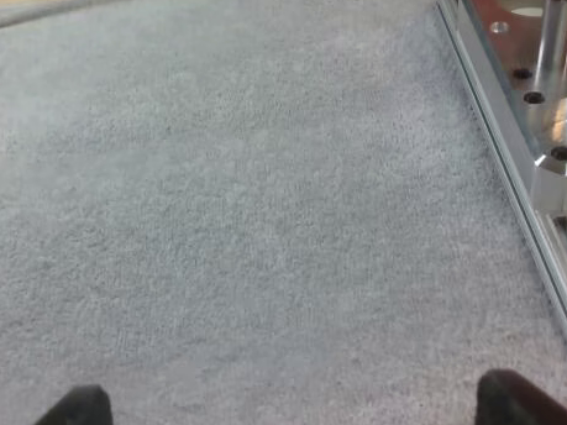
Query: which of the surface at column 492, row 111 and the surface at column 513, row 336 does the camera see from farther away
Result: the surface at column 492, row 111
Query: From this vantage point, how far off is the surface at column 48, row 219, in mm?
Result: about 478 mm
Query: Using depth, how far is the surface at column 403, row 256 from the surface at column 513, row 336, in mm?
Result: about 74 mm
Query: Camera-to-surface at column 314, row 171 range, in mm?
Result: about 478 mm
Query: From where the camera sits, does the surface at column 398, row 108 lie nearer than the surface at column 403, row 256? (yes/no)
Result: no
Query: Roughly how far is the surface at column 48, row 219 from the surface at column 314, row 171 in the actual scene, in mm?
Result: about 172 mm
